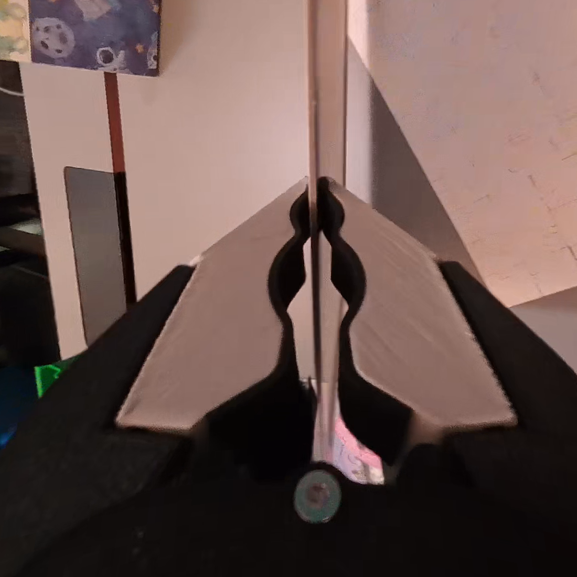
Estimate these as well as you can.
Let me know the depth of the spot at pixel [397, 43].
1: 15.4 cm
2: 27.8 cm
2
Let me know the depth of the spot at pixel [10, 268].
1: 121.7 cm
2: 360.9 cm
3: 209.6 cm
3
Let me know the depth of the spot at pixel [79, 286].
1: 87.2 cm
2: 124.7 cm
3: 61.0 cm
3
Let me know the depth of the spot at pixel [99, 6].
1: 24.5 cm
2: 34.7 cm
2
